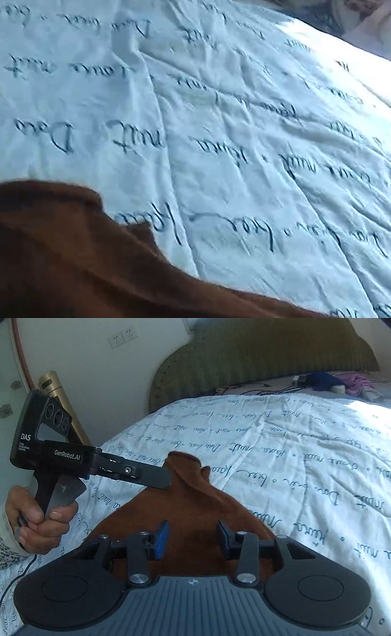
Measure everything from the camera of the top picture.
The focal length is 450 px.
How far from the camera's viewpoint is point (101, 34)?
0.347m

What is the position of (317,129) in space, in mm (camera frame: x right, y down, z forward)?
(105, -27, 381)

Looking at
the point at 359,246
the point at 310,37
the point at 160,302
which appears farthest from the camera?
the point at 310,37

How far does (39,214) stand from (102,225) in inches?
1.19

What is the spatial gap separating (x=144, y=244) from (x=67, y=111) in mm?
114

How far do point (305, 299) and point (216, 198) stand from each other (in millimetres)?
80

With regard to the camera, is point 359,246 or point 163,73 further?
point 163,73

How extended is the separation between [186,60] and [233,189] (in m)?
0.134

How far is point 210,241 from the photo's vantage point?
240 millimetres

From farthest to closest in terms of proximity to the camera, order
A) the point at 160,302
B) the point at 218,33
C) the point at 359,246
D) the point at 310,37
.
1. the point at 310,37
2. the point at 218,33
3. the point at 359,246
4. the point at 160,302

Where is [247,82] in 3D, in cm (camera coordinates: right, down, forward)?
(4.4, -6.8, 39.0)

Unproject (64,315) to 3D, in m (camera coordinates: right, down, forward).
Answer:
(-0.049, 0.054, 0.149)

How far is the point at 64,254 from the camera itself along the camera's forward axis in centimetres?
16.4

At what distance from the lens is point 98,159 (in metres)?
0.249

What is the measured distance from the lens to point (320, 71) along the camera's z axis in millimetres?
474

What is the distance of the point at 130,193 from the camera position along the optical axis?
241 millimetres

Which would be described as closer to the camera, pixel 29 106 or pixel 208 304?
pixel 208 304

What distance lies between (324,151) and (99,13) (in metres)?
0.226

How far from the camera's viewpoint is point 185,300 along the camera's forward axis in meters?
0.183

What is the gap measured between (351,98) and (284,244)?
0.870 feet

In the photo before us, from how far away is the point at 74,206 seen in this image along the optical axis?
0.181 meters

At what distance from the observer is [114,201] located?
233 millimetres
